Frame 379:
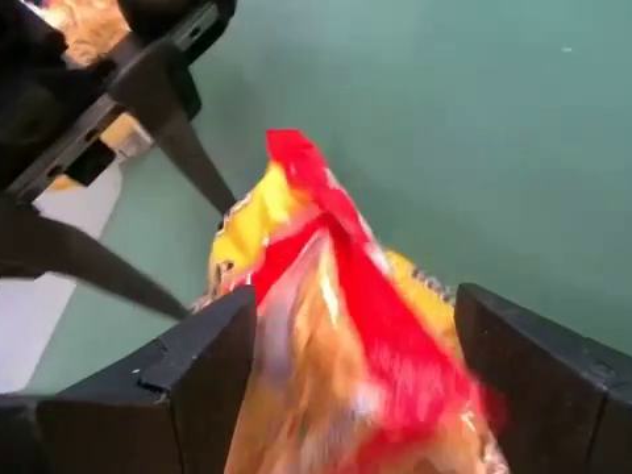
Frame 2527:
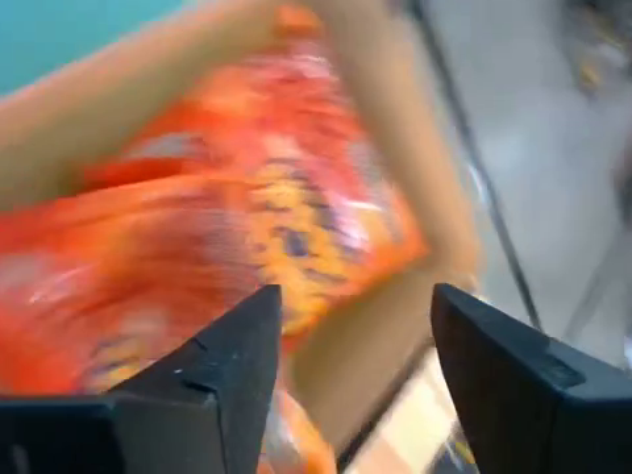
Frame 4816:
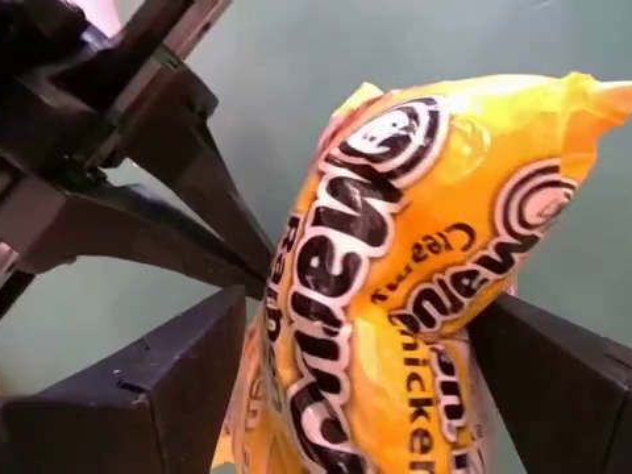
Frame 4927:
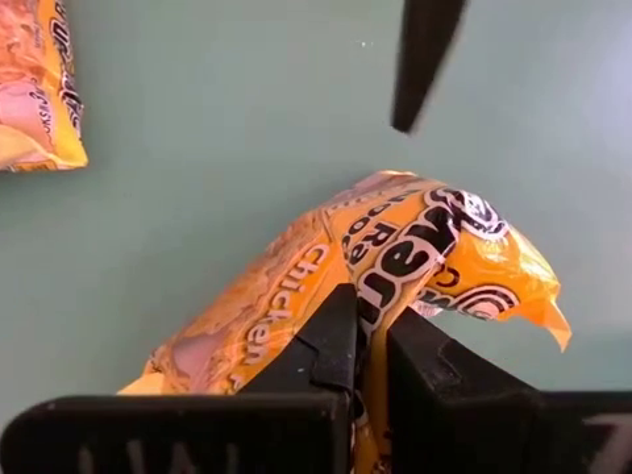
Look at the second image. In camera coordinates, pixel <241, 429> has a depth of 71 millimetres.
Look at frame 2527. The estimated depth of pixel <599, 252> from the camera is 2693 millimetres.
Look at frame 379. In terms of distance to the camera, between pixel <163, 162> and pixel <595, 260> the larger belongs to pixel <163, 162>.
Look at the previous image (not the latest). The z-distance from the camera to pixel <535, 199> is 75 millimetres.
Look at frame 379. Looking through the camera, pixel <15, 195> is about 159 millimetres away.
